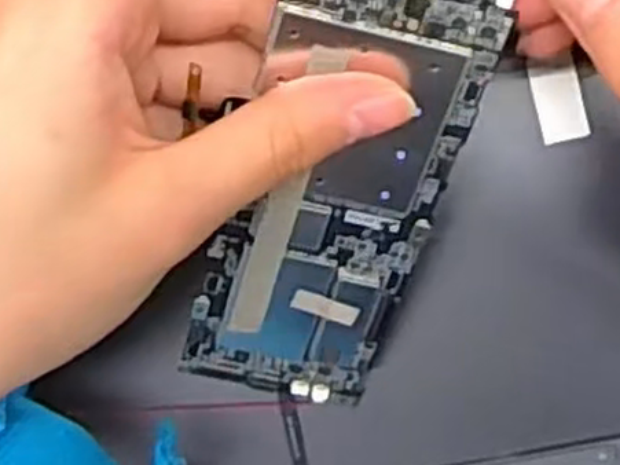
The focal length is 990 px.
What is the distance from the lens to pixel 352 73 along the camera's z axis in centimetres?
18.7

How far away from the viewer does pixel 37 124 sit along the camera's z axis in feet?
0.52

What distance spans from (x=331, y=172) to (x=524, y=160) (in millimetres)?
54

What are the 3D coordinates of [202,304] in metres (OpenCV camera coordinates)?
(-0.024, 0.016, 0.224)

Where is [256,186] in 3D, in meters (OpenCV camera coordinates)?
(-0.010, -0.009, 0.183)

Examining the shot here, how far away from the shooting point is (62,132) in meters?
0.16

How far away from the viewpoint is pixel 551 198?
236 mm

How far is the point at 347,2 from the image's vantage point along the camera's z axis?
0.19m

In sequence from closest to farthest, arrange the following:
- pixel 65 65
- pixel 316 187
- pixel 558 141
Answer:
pixel 65 65 < pixel 316 187 < pixel 558 141

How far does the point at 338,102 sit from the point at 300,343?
0.224 ft

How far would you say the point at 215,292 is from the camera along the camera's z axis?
223 mm

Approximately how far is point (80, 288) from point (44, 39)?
4.4 cm

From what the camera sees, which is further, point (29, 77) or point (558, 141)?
point (558, 141)

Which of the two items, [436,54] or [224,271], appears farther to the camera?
[224,271]

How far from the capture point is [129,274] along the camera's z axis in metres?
0.18

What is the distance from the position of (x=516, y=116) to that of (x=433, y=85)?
4.5cm

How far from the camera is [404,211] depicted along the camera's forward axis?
0.21 meters

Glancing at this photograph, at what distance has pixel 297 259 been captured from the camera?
21.8cm

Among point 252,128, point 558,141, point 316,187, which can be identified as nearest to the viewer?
point 252,128

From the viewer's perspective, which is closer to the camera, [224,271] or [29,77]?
[29,77]

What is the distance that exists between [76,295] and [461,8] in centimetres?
8.9

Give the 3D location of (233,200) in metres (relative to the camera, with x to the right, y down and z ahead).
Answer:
(-0.014, -0.006, 0.182)

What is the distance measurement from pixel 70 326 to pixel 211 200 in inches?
1.35
